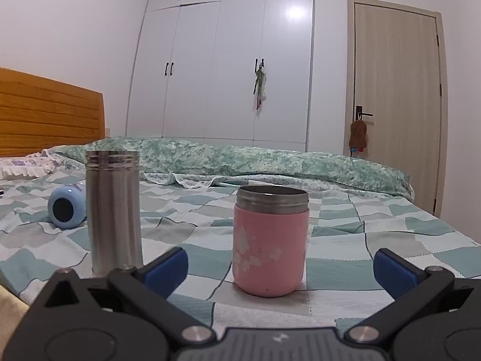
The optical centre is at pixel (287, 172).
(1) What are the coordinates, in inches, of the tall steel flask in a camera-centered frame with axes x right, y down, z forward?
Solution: (-6.7, 1.3, 9.9)
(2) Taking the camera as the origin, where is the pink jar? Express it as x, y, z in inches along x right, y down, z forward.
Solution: (-0.5, 2.4, 11.0)
